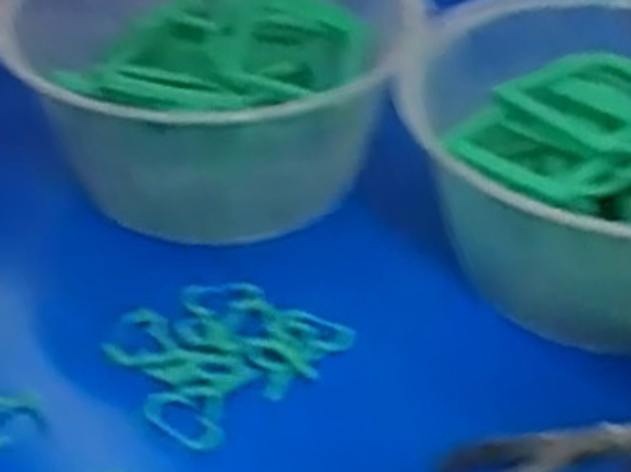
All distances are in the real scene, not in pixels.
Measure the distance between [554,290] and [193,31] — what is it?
179mm

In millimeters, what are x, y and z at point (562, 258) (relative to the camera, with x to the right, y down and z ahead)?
(82, 8, 405)

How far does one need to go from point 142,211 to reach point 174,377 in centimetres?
8.8

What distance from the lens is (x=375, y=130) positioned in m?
0.479

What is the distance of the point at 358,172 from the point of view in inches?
19.40

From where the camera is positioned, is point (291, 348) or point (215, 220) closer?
point (291, 348)

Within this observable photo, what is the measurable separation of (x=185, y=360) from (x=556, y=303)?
13.2cm

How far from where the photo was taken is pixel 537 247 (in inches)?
16.02

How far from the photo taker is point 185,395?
42.0 cm

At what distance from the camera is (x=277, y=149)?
1.521ft

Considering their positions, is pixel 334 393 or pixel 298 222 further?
pixel 298 222

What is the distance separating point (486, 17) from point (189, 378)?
0.188 metres

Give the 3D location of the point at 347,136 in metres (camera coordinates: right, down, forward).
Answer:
(0.012, -0.038, 0.472)

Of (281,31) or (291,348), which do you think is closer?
(291,348)

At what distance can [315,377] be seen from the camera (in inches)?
17.22

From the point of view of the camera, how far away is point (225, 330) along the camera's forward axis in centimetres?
44.6

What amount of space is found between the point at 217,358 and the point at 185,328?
0.018 m

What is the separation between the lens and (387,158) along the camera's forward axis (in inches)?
19.51

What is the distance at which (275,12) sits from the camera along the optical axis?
19.78 inches

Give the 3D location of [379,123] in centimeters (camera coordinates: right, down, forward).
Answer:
(2.5, -4.4, 47.6)

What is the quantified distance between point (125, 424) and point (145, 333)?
4.0 centimetres
